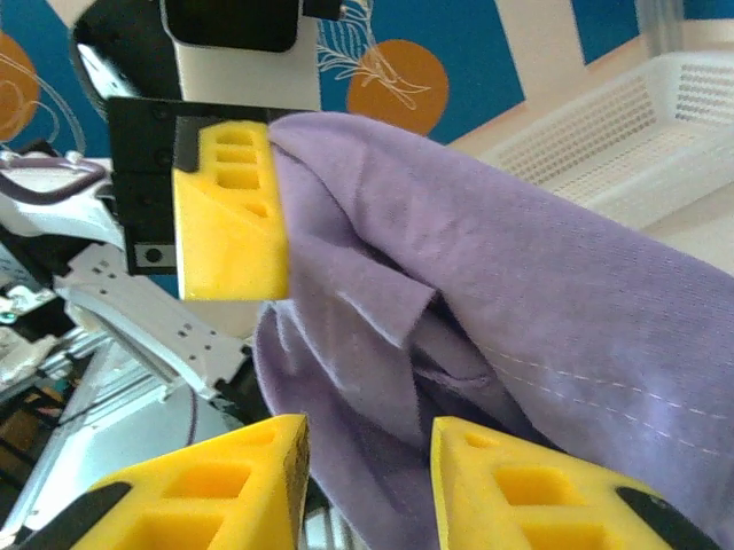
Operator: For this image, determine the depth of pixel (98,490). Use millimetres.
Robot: 62 mm
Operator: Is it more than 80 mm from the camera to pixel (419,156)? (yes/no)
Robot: Yes
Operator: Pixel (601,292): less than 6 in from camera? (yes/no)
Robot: Yes
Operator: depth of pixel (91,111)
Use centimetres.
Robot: 62.7 cm
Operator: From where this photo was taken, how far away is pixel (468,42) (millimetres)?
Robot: 672 mm
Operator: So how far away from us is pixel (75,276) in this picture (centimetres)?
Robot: 43.4 cm
